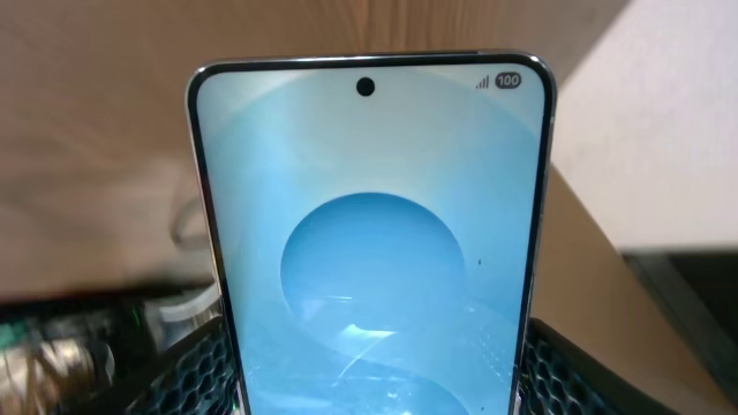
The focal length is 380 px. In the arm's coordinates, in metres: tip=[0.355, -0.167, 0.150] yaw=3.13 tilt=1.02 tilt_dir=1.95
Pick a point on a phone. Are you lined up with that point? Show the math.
Phone: pixel (373, 155)
Spot straight below the gripper: (368, 340)
Gap right in the picture: about 0.021 m
Gap up in the picture: about 0.031 m
Picture right, in the arm's axes = (cos(yaw), sin(yaw)) = (cos(3.13), sin(3.13)) = (-1.000, 0.012)
Picture up, in the arm's axes = (-sin(yaw), cos(yaw)) = (-0.012, -1.000)
Move = gap right * picture right + gap up * picture up = 0.021 * (-1.000, 0.012) + 0.031 * (-0.012, -1.000) = (-0.021, -0.031) m
Target = tip + move = (0.355, -0.167) + (-0.021, -0.031) = (0.334, -0.198) m
Length of the move = sqrt((-0.021)^2 + (-0.031)^2) = 0.037 m
Lined up (within 0.02 m)? 0.037 >= 0.02, so no
